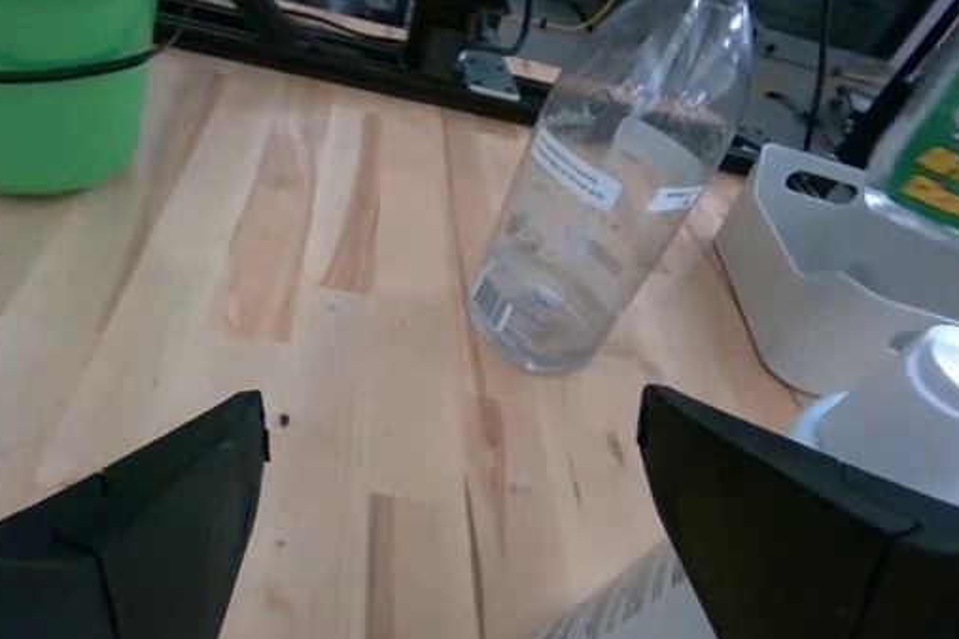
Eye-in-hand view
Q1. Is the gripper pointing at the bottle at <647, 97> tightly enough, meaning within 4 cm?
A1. no

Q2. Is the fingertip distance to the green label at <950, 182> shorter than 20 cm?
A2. no

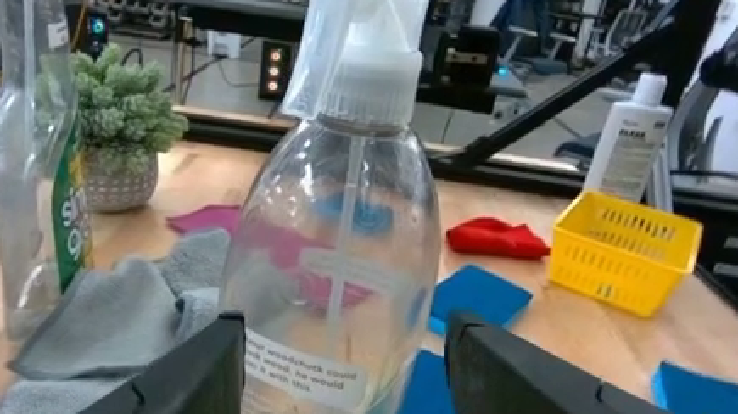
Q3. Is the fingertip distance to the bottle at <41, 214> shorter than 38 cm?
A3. yes

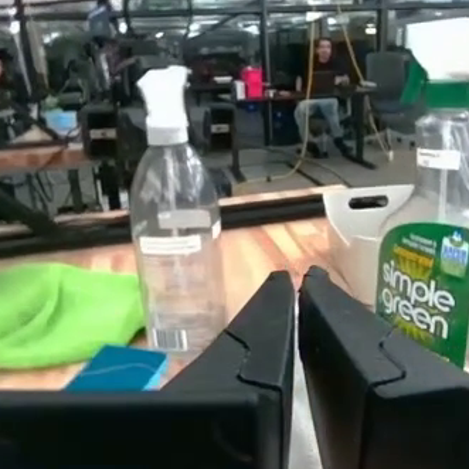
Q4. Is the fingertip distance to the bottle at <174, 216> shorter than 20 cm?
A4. no

